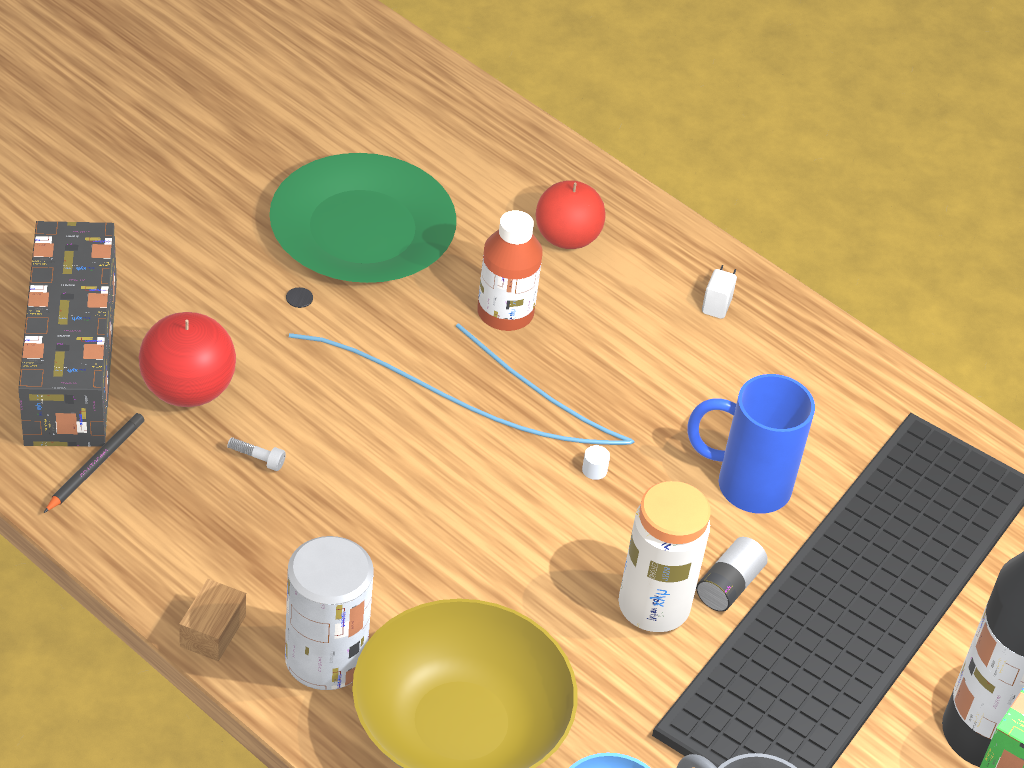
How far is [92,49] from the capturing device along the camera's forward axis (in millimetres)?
2387

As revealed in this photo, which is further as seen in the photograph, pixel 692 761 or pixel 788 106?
pixel 788 106

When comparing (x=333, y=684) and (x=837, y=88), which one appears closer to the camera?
(x=333, y=684)

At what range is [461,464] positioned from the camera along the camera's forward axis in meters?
2.06

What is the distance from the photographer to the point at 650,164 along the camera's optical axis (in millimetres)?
3259

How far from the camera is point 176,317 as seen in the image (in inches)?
80.61

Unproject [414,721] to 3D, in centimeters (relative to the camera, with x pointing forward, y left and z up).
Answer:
(187.3, 7.7, -26.7)

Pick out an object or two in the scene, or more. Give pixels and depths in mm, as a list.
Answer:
- jar (665, 556): 1878 mm
- box (68, 335): 2022 mm

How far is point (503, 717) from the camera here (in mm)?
1884

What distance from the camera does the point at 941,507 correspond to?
6.746 feet

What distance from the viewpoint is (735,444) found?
2016 millimetres

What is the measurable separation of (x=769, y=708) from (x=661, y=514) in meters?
0.18

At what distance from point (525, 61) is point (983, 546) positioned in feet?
5.00

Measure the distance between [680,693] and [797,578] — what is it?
152 mm

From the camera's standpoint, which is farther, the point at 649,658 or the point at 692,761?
the point at 649,658

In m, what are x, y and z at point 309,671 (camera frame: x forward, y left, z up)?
(1.871, 0.160, -0.227)

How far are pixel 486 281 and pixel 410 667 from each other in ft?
1.34

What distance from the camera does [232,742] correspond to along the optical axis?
256.9 centimetres
